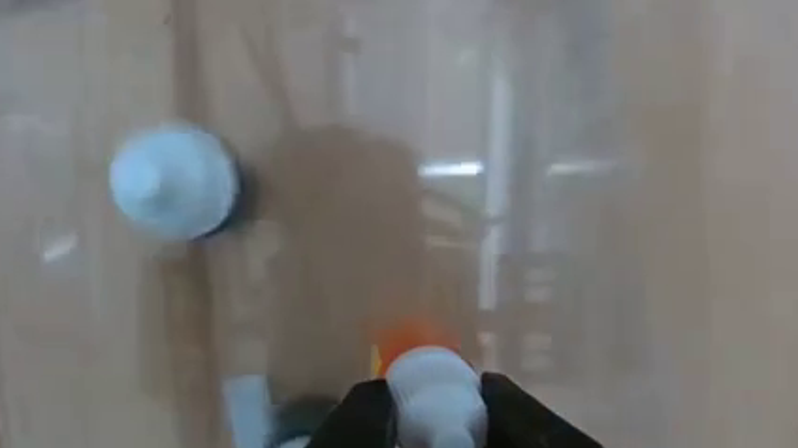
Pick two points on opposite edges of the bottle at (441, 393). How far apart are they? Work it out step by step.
Real size: about 1.3 cm
Endpoints: (398, 406), (478, 383)
Apparent size = sqrt((478 - 398)^2 + (406 - 383)^2) = 83 px
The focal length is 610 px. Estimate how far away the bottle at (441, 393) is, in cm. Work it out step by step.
Depth = focal length * real size / apparent size = 610 * 1.3 / 83 = 9.6 cm
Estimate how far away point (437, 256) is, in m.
0.14
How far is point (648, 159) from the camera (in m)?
0.14
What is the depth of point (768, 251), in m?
0.14
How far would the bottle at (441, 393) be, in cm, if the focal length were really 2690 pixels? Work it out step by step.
Depth = focal length * real size / apparent size = 2690 * 1.3 / 83 = 42.1 cm
